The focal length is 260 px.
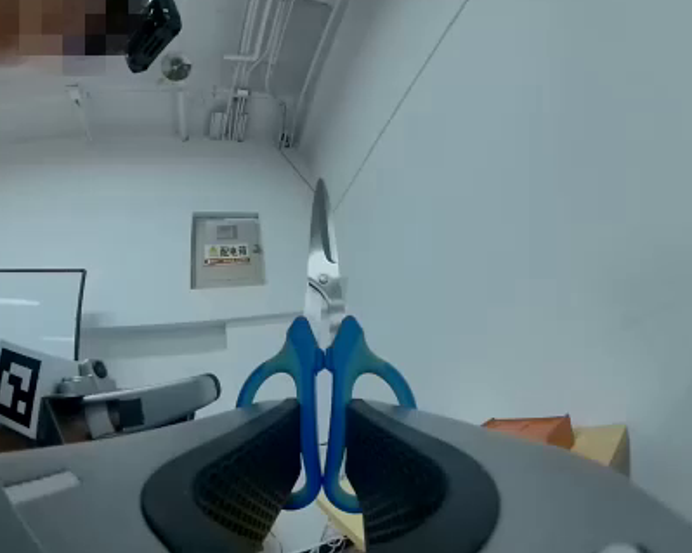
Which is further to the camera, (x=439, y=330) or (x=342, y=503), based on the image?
(x=439, y=330)

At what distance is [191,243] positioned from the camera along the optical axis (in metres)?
1.58

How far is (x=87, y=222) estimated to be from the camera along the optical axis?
1297 mm

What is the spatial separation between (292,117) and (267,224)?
102.5 cm

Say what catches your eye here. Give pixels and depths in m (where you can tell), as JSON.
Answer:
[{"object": "container", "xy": [529, 430], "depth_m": 0.530}, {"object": "scissors", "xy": [325, 371]}]

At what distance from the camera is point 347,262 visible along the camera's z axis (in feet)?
5.58

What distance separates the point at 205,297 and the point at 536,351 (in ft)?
5.33

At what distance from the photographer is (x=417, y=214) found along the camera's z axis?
1118 millimetres

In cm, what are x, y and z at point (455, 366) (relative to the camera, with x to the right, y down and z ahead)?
(42.3, 34.6, 95.2)

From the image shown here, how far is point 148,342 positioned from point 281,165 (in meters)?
1.73

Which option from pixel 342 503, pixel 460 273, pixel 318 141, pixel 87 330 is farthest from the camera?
pixel 318 141

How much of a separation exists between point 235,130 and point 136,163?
0.88 meters

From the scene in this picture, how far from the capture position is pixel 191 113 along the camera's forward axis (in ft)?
5.69

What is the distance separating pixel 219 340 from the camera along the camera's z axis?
1486mm

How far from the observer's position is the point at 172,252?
1.49 metres

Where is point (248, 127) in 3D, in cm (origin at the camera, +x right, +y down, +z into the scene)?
(-83.6, -131.8, 201.6)

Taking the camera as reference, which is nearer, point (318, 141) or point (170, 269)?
point (170, 269)

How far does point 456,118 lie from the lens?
87.1 centimetres
